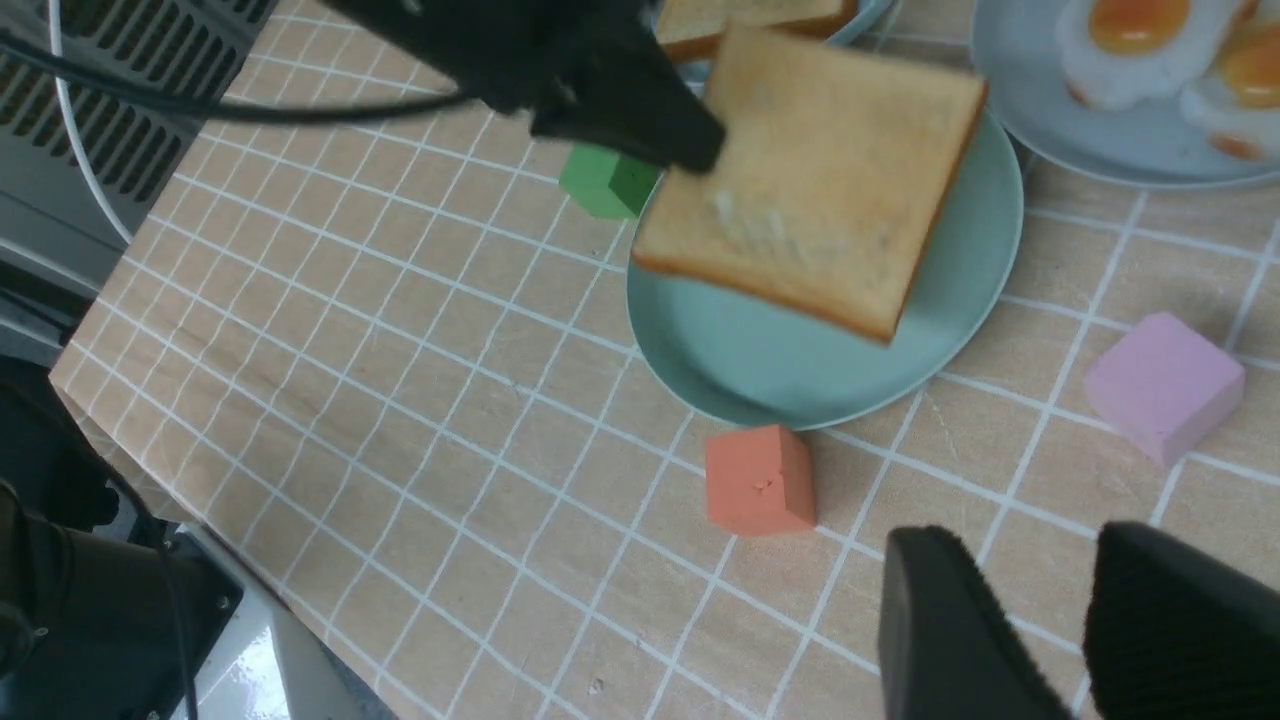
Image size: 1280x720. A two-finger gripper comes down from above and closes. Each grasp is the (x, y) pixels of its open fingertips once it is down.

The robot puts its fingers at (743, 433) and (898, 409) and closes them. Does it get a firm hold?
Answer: No

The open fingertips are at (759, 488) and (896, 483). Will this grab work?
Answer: No

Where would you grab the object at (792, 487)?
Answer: [[699, 513], [842, 478]]

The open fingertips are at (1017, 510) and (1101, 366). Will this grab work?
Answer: No

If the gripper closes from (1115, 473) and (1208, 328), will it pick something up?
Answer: Yes

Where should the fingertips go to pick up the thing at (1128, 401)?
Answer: [[1101, 456], [1226, 342]]

